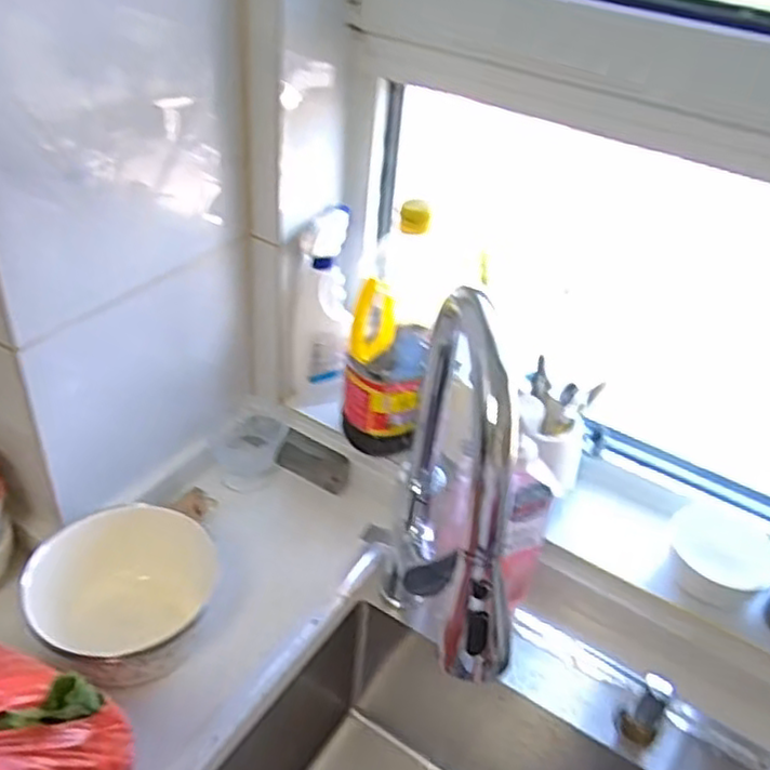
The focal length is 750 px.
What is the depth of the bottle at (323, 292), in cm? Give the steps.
Endpoints: (328, 207), (315, 405)
True span ≈ 25.0 cm
Apparent span = √((328 - 315)² + (405 - 207)²) = 198 px
Distance from the camera = focal length × true span / apparent span = 750 × 25.0 / 198 = 94.7 cm
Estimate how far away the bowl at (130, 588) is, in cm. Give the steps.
Endpoints: (119, 506), (119, 688)
True span ≈ 18.3 cm
Apparent span = 688 - 506 = 182 px
Distance from the camera = focal length × true span / apparent span = 750 × 18.3 / 182 = 75.4 cm
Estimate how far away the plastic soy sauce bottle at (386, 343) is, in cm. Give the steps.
Endpoints: (422, 200), (365, 453)
True span ≈ 30.2 cm
Apparent span = √((422 - 365)² + (453 - 200)²) = 259 px
Distance from the camera = focal length × true span / apparent span = 750 × 30.2 / 259 = 87.5 cm
